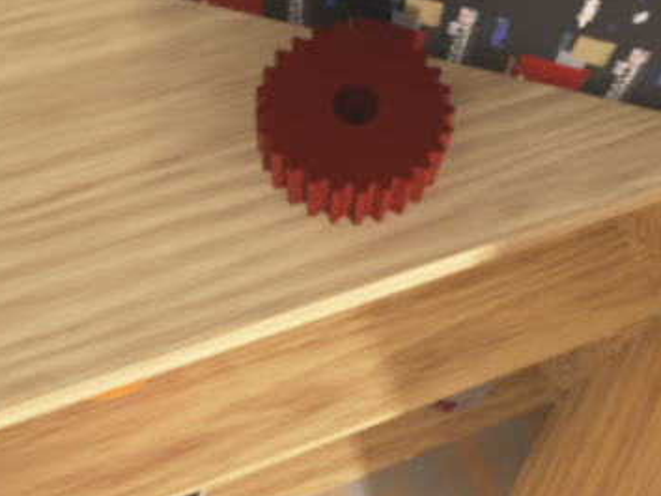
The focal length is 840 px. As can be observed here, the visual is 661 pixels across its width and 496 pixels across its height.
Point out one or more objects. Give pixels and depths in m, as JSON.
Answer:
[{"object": "gear", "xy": [357, 92], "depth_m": 0.248}]

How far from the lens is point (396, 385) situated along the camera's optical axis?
45.4cm

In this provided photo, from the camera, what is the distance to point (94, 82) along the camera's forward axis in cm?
26.3

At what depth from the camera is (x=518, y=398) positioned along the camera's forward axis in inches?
26.77

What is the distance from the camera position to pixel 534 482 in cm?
58.7

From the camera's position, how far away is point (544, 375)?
68.1 centimetres

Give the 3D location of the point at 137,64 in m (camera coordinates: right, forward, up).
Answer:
(-0.059, 0.267, 0.056)

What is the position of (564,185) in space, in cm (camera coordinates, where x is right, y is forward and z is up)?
(7.2, 25.7, 1.9)

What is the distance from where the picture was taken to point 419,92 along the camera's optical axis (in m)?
0.244

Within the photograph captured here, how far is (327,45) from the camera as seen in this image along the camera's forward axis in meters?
0.249

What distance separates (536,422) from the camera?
68.6 cm
